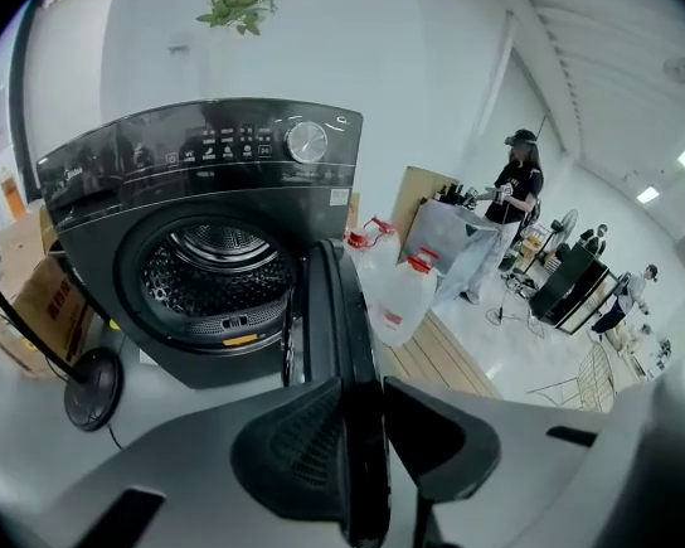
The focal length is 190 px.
[INFO] true distance the drum near (218,279) to the point at (490,353): 1923 millimeters
[INFO] the drum near (218,279) vs the point at (382,233) nearer: the drum near (218,279)
[INFO] the point at (403,176) depth (from camera): 1209 millimeters
[INFO] the point at (421,139) z distance from camera: 1063 millimeters
[INFO] range the point at (524,344) to the point at (276,171): 2348 millimeters
[INFO] the point at (445,214) depth from viewpoint: 1191 millimeters
